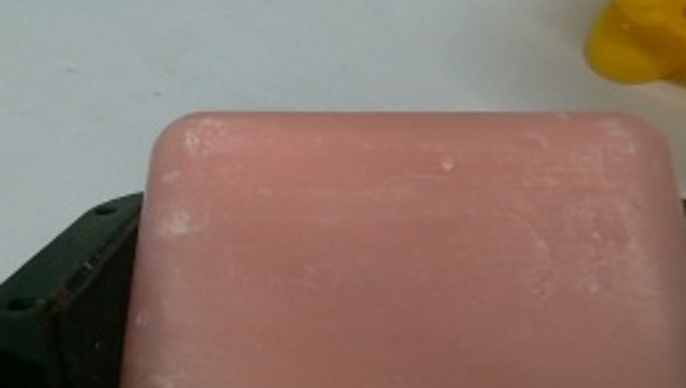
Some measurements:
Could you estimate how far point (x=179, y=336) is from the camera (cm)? Around 7.3 centimeters.
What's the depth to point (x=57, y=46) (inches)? Maybe 8.7 inches.
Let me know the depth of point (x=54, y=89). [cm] Around 21.0 centimeters.
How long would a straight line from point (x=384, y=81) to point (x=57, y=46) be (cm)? It comes to 12.6 centimeters.
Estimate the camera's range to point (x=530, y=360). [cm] About 7.0 centimeters.
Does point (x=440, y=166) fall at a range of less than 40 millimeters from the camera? No
